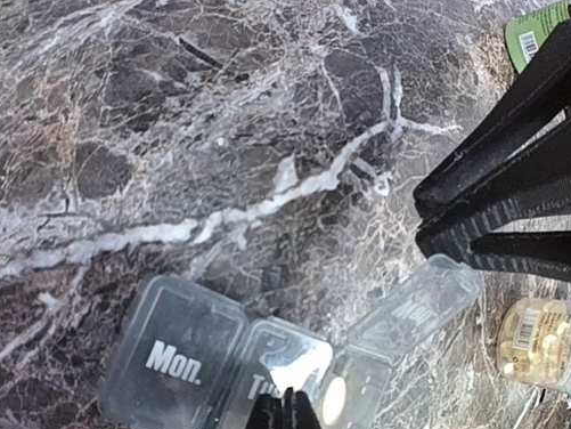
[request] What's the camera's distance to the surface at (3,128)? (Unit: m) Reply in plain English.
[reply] The depth of the surface at (3,128) is 0.087 metres.
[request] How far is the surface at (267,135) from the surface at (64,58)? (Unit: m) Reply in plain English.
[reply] The surface at (267,135) and the surface at (64,58) are 0.069 metres apart.
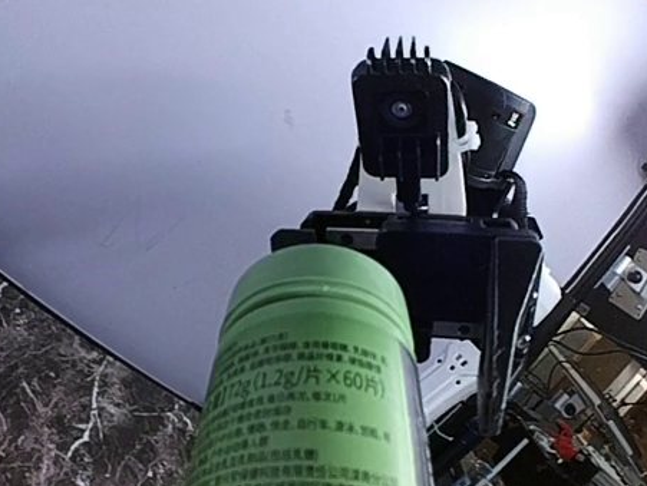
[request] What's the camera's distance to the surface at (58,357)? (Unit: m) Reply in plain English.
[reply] The depth of the surface at (58,357) is 0.534 metres.
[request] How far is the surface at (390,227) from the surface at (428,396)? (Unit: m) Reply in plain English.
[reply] The surface at (390,227) and the surface at (428,396) are 0.364 metres apart.
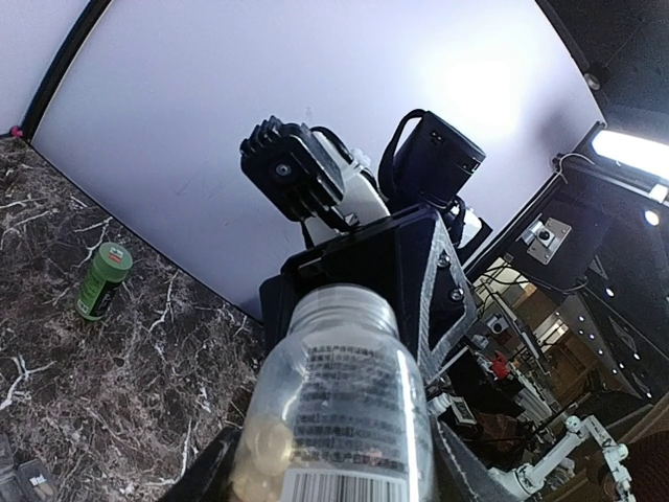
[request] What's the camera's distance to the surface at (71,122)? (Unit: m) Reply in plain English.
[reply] The depth of the surface at (71,122) is 0.604 metres.
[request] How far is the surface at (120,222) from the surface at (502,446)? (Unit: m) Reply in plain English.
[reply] The surface at (120,222) and the surface at (502,446) are 3.812 metres apart.
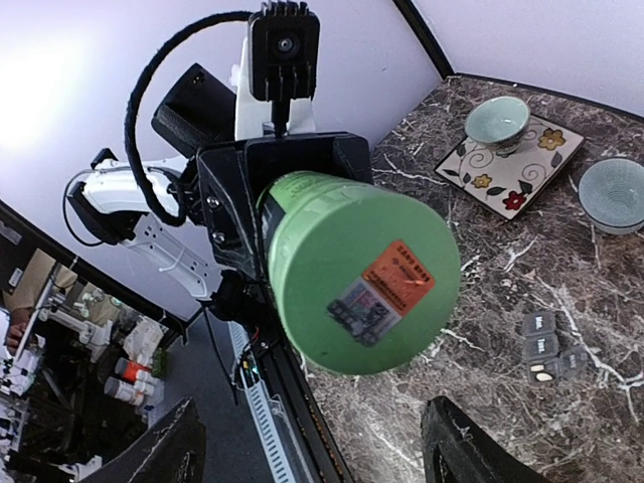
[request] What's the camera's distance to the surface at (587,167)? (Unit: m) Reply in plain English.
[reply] The depth of the surface at (587,167) is 0.404 metres.
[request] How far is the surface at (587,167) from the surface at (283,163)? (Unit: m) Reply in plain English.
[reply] The surface at (587,167) and the surface at (283,163) are 0.491 metres apart.
